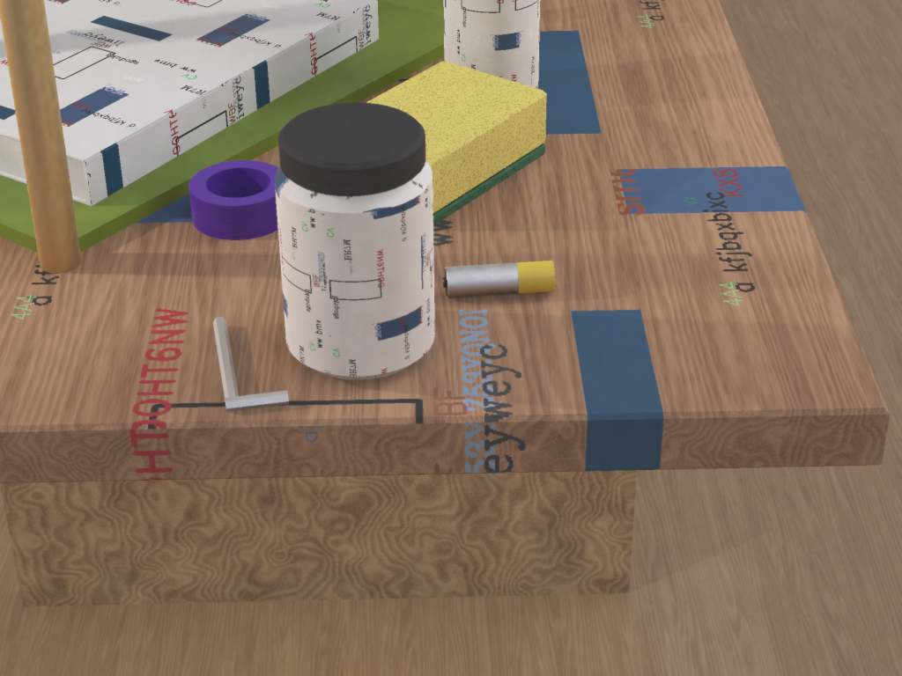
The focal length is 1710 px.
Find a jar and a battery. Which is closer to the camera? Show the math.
Jar: at (356, 239), depth ≈ 69.0 cm
Battery: at (499, 279), depth ≈ 78.3 cm
Comparison: 69.0 < 78.3
Answer: jar
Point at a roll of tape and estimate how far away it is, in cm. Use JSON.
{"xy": [234, 200], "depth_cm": 83.1}
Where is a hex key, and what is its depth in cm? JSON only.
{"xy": [230, 378], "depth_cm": 72.7}
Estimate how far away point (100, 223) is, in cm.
83.6
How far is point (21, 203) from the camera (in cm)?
85.3
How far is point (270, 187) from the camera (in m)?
0.84
